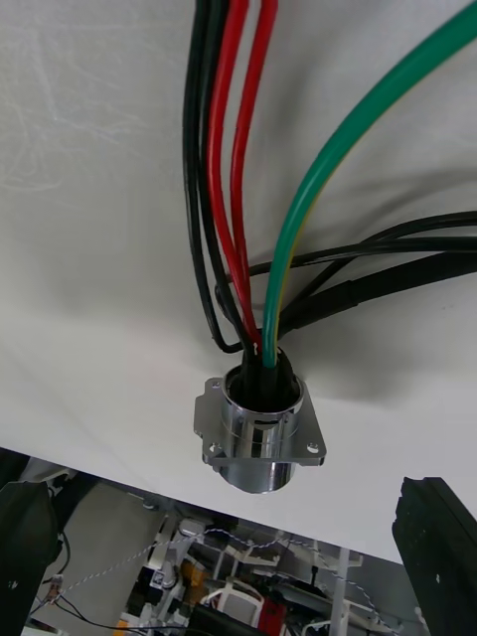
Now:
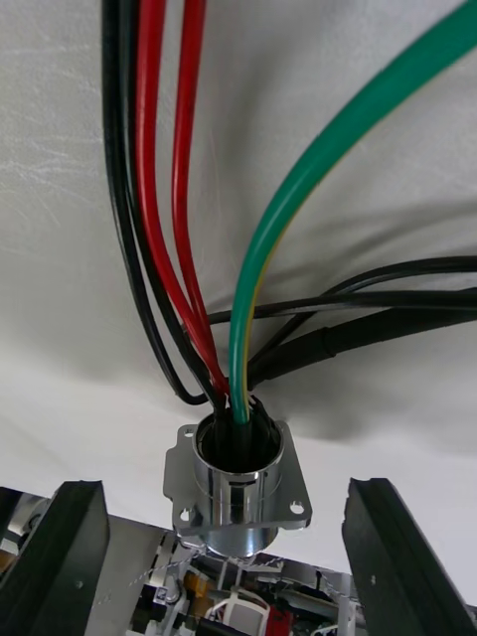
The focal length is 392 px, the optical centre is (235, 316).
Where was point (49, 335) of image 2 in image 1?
[93, 289]
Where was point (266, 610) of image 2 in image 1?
[260, 602]
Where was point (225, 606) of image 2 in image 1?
[219, 595]
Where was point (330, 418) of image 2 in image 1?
[345, 376]
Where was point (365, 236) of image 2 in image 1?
[390, 196]
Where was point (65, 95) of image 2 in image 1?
[143, 65]
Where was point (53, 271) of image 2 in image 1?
[108, 226]
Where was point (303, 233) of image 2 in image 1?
[336, 193]
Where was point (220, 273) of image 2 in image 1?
[259, 230]
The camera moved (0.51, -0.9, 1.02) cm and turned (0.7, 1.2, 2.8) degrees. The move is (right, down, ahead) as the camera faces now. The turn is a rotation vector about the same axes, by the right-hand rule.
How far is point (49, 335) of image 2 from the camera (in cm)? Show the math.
Same point in image 1: (93, 289)
Lens distortion: small
With the camera's turn undone = (93, 289) rotated by (-0.7, -1.2, -2.8) degrees = (83, 301)
Parallax in x = 83 - 49 = 34 px
Pixels from centre = 83 - 235 = -152 px
Depth = (focal length × move right - pixels from centre × move ahead) / parallax = (392 × 0.51 - (-152) × 1.02) / 34 = (199.92 - (-155.04)) / 34 = 354.96 / 34 = 10.4 cm
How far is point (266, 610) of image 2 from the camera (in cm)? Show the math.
Same point in image 1: (260, 602)
Lens distortion: too large to triangulate
Estimated depth ≈ 267.3 cm
